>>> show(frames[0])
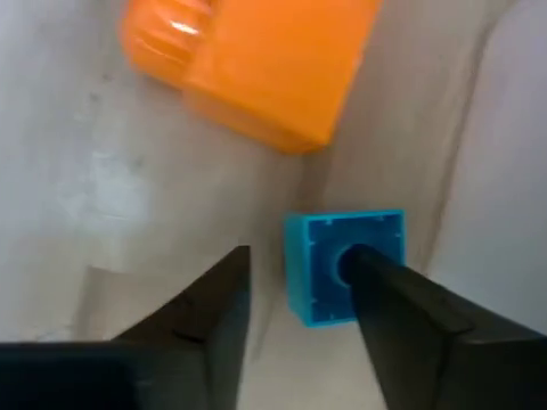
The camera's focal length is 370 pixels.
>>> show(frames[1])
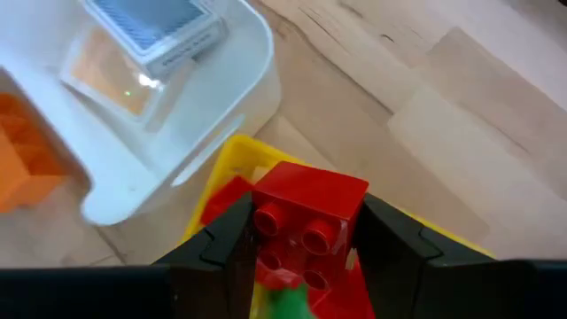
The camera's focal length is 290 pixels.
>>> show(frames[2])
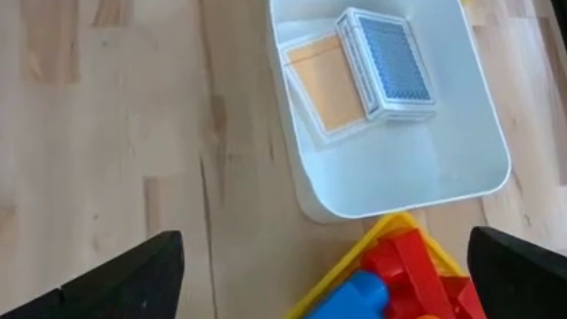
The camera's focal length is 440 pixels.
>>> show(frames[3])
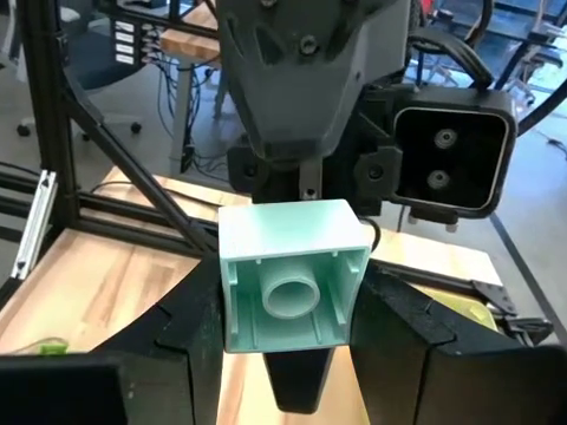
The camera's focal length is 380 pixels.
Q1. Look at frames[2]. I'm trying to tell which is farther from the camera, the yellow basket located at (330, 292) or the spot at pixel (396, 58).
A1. The spot at pixel (396, 58)

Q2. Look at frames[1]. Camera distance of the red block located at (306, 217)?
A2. 8.3 centimeters

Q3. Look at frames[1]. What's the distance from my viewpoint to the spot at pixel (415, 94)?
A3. 20.3 centimeters

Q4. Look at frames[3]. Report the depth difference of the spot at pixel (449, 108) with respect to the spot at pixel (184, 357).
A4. 9.8 centimeters

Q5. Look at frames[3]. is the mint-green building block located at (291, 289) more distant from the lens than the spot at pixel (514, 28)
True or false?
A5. False

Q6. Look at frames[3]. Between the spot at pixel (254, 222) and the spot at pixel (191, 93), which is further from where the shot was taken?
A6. The spot at pixel (191, 93)

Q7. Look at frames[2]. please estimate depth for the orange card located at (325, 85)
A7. 34.9 centimeters

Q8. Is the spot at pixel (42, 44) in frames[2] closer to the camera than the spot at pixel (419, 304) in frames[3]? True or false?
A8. False

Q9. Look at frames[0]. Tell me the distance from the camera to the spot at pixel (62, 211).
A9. 10.5 centimeters

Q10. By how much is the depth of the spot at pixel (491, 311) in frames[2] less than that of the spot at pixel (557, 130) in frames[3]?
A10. 399.6 centimeters

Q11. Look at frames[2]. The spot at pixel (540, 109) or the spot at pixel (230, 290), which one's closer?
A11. The spot at pixel (230, 290)

